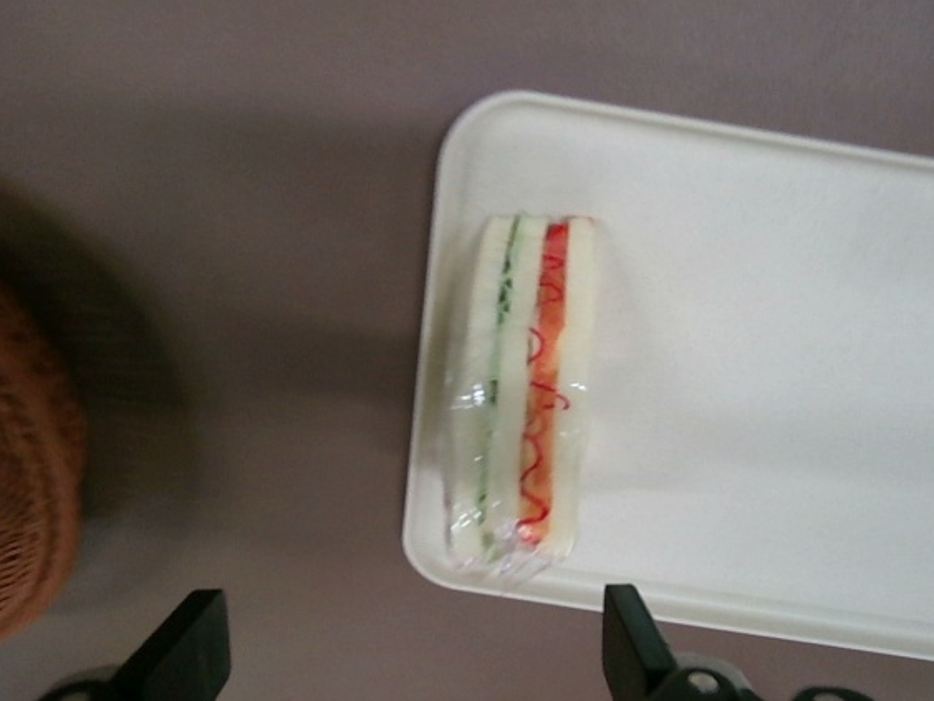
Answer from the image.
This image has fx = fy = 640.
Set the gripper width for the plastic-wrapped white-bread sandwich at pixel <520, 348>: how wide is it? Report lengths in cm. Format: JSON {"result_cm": 5.5}
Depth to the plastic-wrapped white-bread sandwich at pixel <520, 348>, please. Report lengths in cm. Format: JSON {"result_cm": 26.0}
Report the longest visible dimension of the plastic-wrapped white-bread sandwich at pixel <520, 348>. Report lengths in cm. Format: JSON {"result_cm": 15.2}
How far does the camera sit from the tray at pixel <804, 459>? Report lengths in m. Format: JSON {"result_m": 0.332}
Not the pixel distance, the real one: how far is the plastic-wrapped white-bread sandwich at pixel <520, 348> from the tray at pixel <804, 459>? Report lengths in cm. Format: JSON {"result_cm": 17.4}
